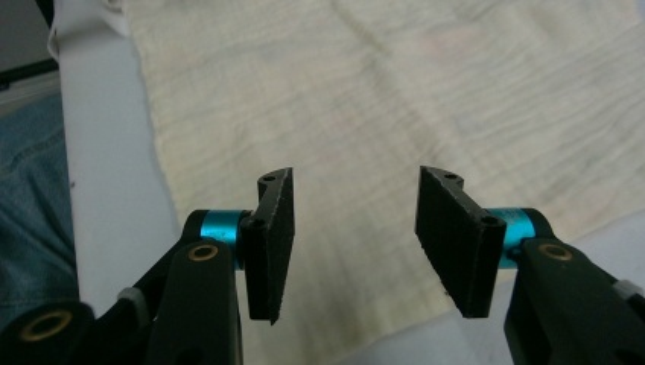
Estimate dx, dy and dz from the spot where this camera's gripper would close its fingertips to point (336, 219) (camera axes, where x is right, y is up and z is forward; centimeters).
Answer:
(-0.2, -1.0, 3.2)

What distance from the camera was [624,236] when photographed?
132 mm

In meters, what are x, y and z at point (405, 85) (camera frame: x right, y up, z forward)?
(0.046, 0.053, 0.183)

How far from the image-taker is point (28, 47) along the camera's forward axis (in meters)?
1.215

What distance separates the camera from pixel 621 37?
7.55 inches

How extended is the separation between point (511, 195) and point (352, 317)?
0.287 feet

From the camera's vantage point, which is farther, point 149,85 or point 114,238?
point 149,85

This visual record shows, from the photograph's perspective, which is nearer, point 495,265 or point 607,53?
point 495,265

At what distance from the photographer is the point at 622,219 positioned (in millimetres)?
136

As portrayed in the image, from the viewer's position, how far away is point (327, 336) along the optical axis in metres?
0.120

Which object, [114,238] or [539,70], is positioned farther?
[539,70]

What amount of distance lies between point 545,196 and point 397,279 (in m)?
0.076

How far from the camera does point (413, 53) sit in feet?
0.645

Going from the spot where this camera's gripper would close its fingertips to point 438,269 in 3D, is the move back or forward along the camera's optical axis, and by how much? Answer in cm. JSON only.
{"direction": "back", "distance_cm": 2.3}

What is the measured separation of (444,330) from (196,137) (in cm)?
14.6

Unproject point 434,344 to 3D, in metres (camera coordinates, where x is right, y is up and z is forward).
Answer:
(0.040, -0.058, 0.117)

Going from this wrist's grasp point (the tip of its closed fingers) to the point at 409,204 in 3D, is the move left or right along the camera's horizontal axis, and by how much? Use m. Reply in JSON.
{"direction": "right", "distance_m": 0.030}

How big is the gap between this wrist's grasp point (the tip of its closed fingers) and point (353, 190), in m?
0.039

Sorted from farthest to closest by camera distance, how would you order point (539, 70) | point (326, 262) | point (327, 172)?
point (539, 70) > point (327, 172) > point (326, 262)

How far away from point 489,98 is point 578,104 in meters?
0.044

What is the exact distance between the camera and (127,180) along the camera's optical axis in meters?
0.164

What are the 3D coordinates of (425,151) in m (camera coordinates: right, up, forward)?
(0.050, 0.015, 0.159)

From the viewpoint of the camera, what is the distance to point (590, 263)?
6.3 centimetres

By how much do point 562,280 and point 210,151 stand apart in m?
0.152

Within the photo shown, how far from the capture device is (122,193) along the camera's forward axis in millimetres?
160

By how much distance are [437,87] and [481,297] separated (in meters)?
0.135

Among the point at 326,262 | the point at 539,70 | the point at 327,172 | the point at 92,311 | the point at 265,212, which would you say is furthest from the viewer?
the point at 539,70
